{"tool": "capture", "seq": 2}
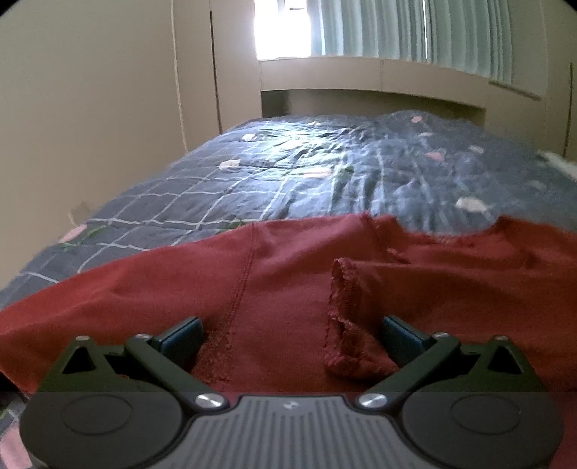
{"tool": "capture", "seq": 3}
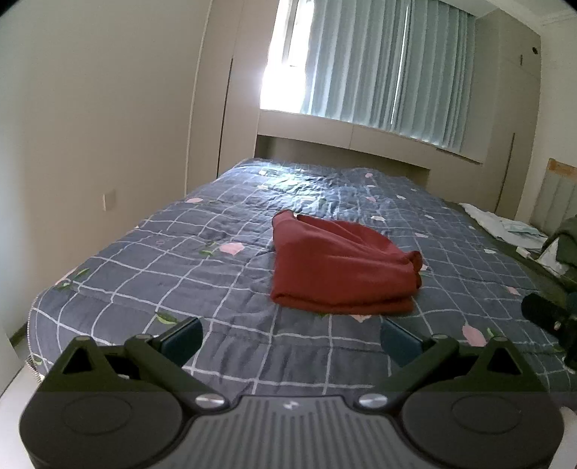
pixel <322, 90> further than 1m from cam yes
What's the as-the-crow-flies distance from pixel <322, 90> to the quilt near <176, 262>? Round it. 2.3m
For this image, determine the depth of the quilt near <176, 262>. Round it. 0.4m
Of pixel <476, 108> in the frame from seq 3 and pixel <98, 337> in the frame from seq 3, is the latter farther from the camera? no
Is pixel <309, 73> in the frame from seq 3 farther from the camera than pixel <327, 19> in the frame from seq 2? yes
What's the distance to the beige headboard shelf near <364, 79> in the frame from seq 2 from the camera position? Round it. 1.4m
